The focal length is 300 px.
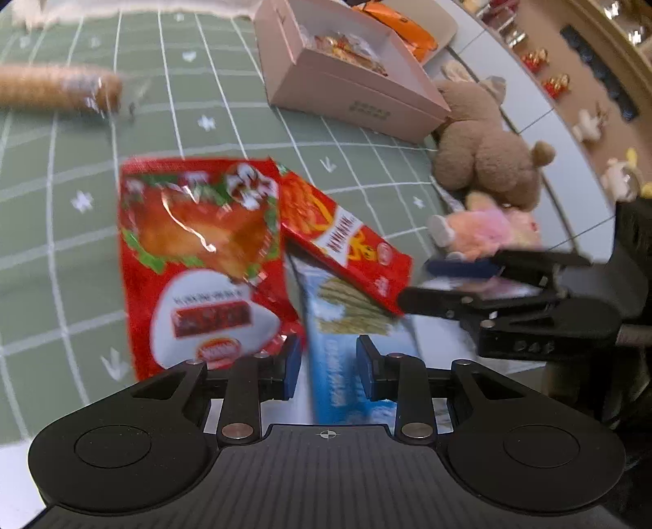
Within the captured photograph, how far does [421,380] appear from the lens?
0.083 m

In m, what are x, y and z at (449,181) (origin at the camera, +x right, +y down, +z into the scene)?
(0.143, -0.101, 0.322)

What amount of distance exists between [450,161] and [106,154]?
1.090 feet

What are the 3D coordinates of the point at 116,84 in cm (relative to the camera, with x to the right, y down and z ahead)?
(-14.8, -13.1, 14.7)

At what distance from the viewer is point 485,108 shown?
325mm

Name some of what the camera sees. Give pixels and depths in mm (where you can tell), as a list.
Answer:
- brown teddy bear (485, 163): 279 mm
- blue packet (346, 326)
- large red packet (196, 261): 150 mm

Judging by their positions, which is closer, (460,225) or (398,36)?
(460,225)

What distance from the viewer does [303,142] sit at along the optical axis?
9.72 inches

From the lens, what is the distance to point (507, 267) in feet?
0.677

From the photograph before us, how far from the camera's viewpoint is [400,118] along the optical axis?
296mm

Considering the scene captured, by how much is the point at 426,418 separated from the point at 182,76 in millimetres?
291

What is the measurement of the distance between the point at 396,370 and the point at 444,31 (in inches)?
51.69

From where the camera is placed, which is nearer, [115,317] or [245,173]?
[115,317]

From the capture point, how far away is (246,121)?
224 millimetres

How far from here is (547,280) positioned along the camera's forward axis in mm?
177

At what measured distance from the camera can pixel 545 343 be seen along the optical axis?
11.6 cm

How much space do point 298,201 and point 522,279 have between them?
177 mm

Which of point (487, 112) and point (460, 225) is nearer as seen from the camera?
point (460, 225)
